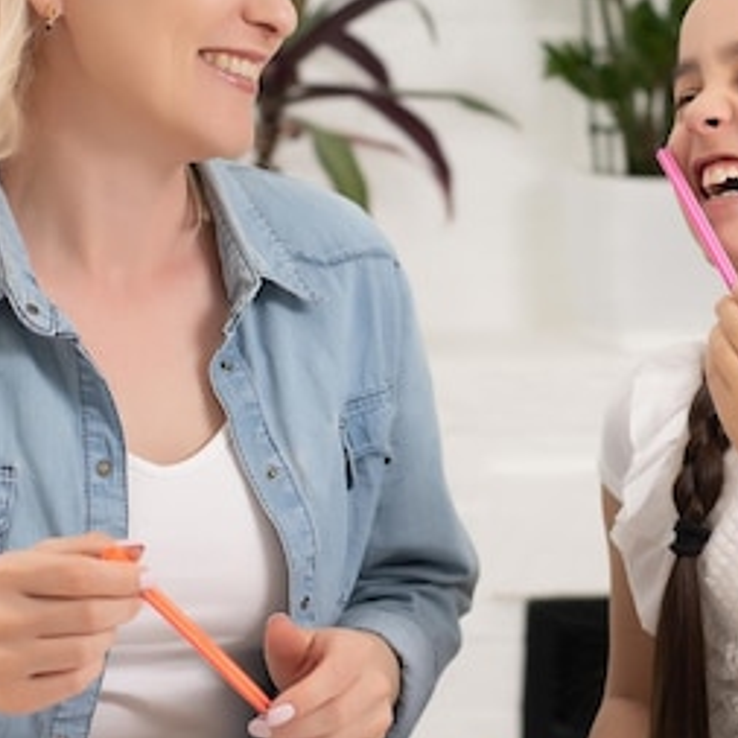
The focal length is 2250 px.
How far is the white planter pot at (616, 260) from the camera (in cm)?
262.9
